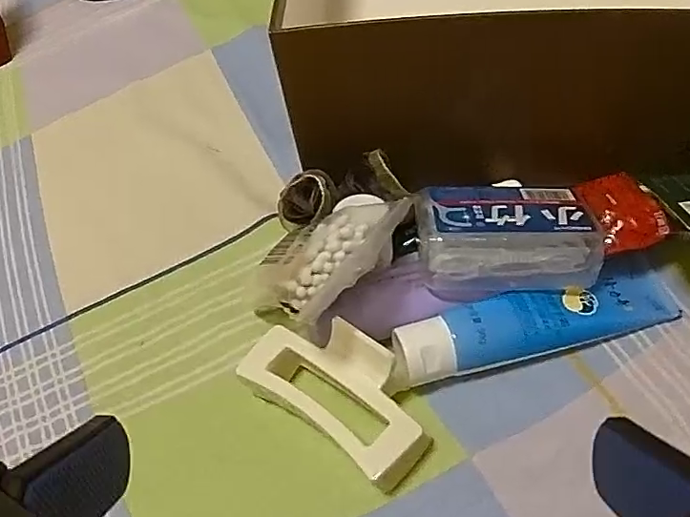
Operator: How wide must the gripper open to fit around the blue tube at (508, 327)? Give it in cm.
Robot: About 3.0 cm.
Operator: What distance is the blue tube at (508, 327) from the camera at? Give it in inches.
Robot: About 12.4 in.
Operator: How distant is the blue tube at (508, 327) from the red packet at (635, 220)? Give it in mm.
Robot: They're about 86 mm apart.
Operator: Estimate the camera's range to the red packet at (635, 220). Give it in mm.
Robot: The camera is 332 mm from the red packet at (635, 220).
